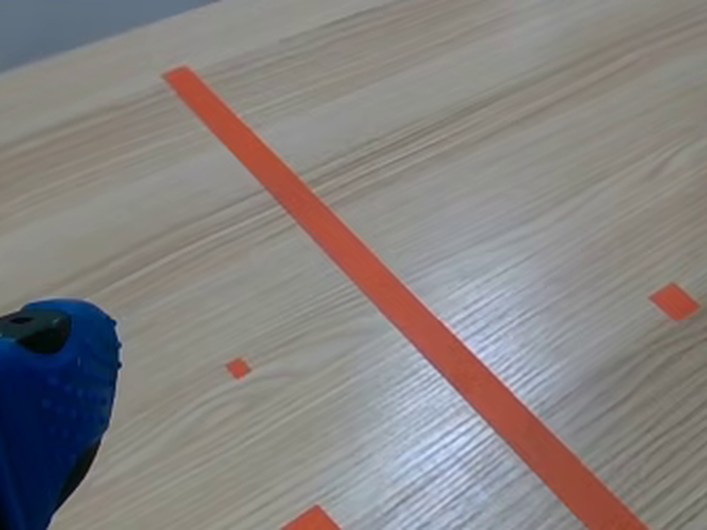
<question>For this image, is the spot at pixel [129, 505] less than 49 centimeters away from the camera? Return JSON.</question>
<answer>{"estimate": true}</answer>
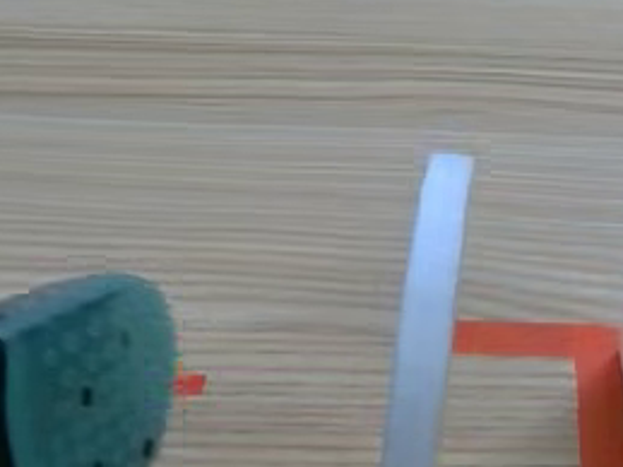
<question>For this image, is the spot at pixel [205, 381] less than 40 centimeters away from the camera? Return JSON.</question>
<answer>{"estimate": true}</answer>
